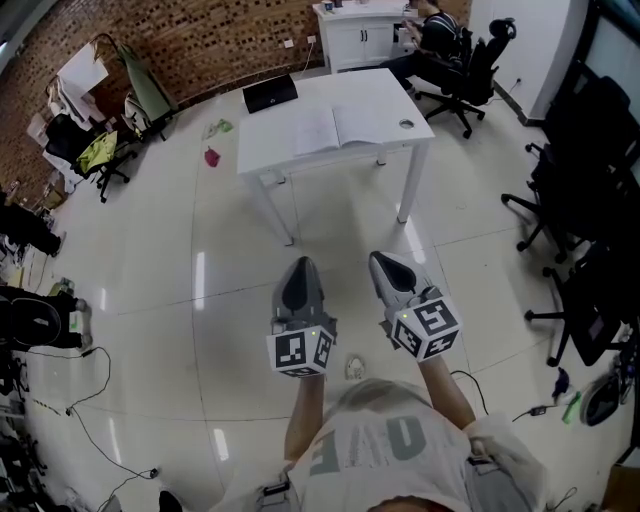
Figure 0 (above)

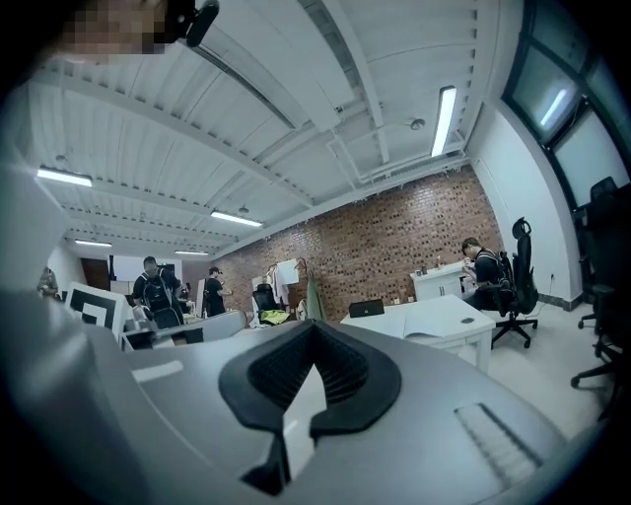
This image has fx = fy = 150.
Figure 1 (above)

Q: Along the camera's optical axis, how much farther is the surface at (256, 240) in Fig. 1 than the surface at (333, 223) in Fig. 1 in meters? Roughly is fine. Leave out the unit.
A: 1.1
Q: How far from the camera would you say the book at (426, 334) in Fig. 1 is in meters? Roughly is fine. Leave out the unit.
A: 0.5
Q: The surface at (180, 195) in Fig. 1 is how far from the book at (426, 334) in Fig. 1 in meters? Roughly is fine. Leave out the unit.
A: 3.6
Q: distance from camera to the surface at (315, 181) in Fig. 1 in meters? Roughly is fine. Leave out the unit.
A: 2.8
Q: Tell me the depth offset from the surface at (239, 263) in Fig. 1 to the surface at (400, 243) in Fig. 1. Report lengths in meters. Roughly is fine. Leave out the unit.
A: -2.2
